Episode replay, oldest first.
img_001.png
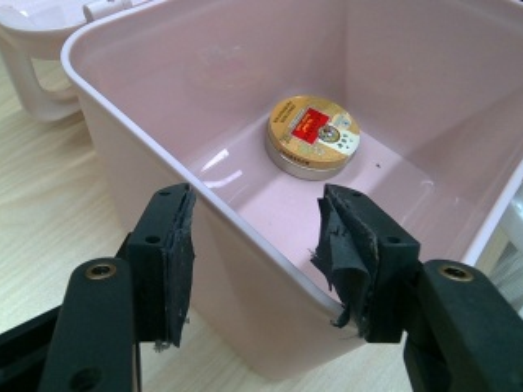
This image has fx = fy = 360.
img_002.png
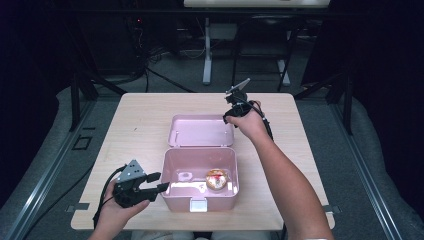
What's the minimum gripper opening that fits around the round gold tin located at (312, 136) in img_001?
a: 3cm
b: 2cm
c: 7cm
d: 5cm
c
